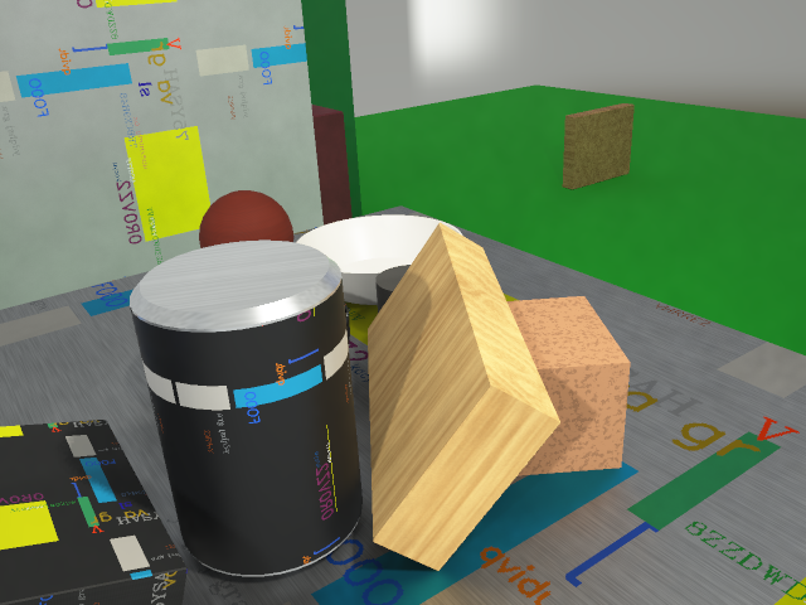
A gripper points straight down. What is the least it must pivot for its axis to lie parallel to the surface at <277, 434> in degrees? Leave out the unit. 0
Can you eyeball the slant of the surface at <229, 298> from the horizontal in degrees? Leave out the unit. 0
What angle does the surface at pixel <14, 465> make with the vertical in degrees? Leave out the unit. 72
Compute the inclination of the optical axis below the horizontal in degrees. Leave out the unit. 25
